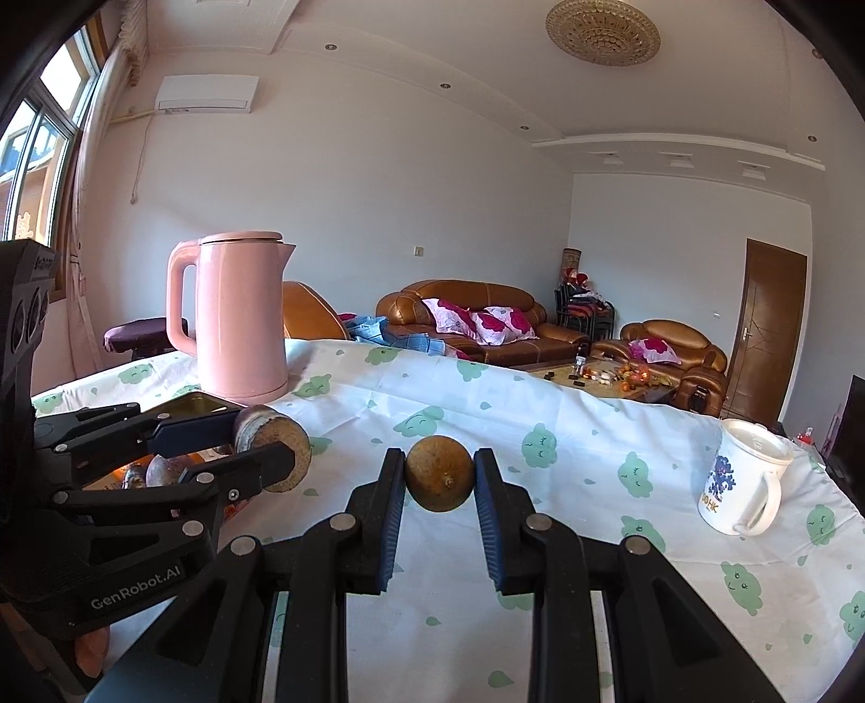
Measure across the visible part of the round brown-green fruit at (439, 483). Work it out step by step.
Actual span: about 2.7 cm
Edge pixels: (439, 435), (439, 512)
Span in the image = 512 - 435 = 77 px
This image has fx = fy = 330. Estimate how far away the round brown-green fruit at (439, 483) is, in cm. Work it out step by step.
Distance = focal length * actual span / span in the image = 330 * 2.7 / 77 = 11.6 cm
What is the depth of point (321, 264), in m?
2.43
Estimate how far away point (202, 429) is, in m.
0.13
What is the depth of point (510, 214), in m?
3.48
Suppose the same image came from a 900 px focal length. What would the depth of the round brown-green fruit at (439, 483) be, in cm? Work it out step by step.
Distance = focal length * actual span / span in the image = 900 * 2.7 / 77 = 31.6 cm
